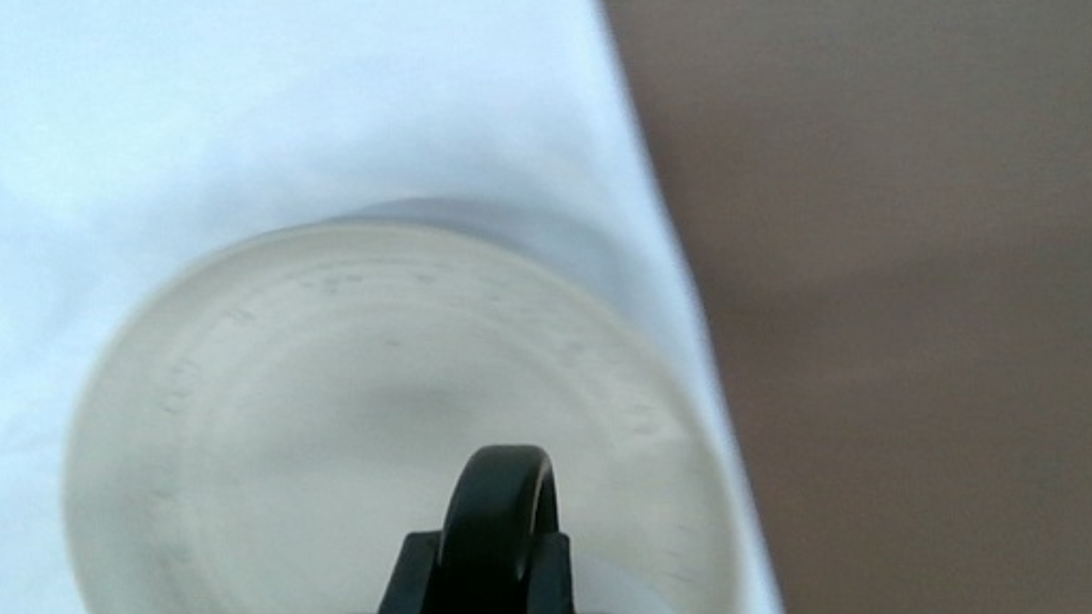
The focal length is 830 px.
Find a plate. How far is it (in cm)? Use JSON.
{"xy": [282, 418], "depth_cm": 27.6}
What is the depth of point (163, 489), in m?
0.287
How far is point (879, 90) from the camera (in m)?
0.236
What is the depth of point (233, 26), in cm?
25.2
